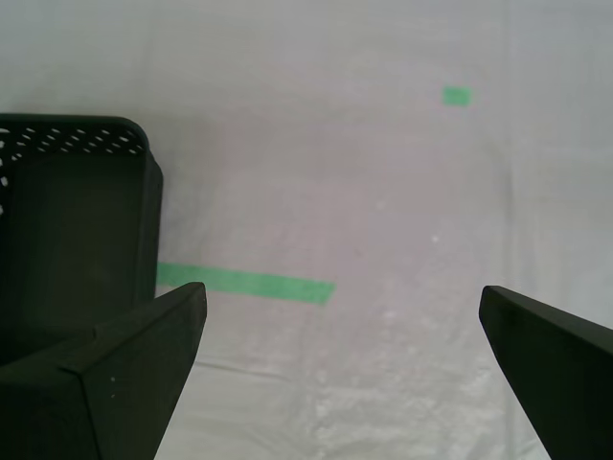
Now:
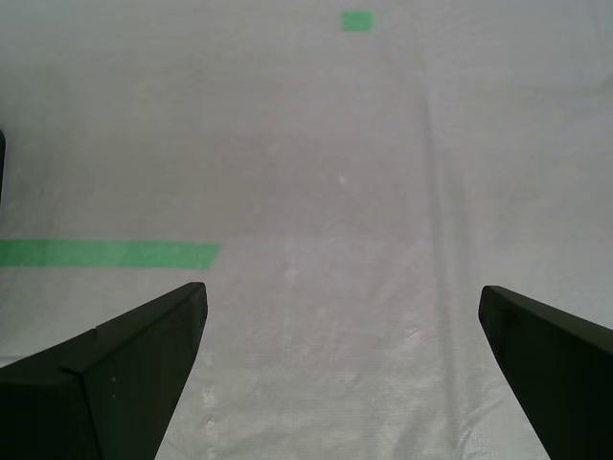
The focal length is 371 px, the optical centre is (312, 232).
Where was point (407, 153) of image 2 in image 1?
[490, 220]
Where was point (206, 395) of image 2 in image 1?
[319, 406]
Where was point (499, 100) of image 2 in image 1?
[571, 179]
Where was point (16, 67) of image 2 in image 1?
[174, 114]
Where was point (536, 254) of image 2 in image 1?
[590, 318]
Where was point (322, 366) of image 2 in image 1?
[409, 392]
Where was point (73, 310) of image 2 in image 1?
[217, 327]
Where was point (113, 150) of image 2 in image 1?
[250, 195]
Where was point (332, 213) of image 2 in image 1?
[426, 266]
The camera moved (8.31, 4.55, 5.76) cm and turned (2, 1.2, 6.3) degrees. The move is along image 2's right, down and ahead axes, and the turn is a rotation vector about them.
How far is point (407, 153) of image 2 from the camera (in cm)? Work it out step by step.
Same point in image 1: (490, 220)
Lens distortion: small
With the camera's turn undone = (490, 220) rotated by (-2, -1.2, -6.3) degrees = (479, 214)
Shift in x = 479 - 407 = 72 px
Pixels from centre = 479 - 312 = 167 px
Depth = (focal length * move right - pixels from centre * move ahead) / shift = (371 * 8.31 - 167 * 5.76) / 72 = (3083.01 - 961.92) / 72 = 2121.09 / 72 = 29.5 cm
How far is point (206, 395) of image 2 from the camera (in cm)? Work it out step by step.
Same point in image 1: (319, 406)
Lens distortion: small
With the camera's turn undone = (319, 406) rotated by (-2, -1.2, -6.3) degrees = (331, 420)
Shift in x = 331 - 206 = 125 px
Pixels from centre = 331 - 312 = 19 px
Depth = (focal length * move right - pixels from centre * move ahead) / shift = (371 * 8.31 - 19 * 5.76) / 125 = (3083.01 - 109.44) / 125 = 2973.57 / 125 = 23.8 cm
